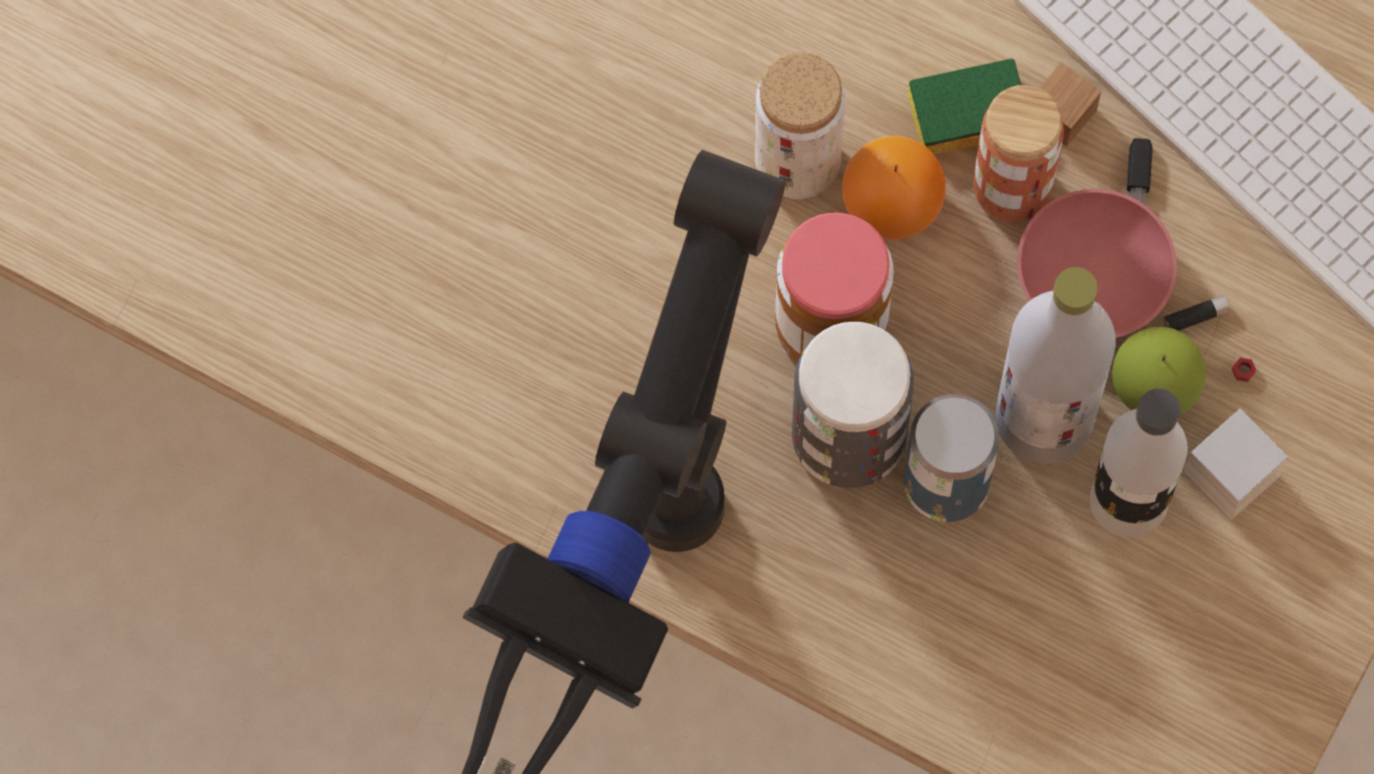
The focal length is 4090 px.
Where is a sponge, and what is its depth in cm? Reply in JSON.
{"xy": [958, 103], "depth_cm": 320.1}
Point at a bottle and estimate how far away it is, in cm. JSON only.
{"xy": [1055, 370], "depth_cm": 295.0}
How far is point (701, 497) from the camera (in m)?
3.075
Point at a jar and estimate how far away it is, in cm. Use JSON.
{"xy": [852, 405], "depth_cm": 299.7}
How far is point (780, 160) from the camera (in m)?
3.132
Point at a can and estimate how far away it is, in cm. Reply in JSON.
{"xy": [951, 458], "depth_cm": 301.5}
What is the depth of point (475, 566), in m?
3.769
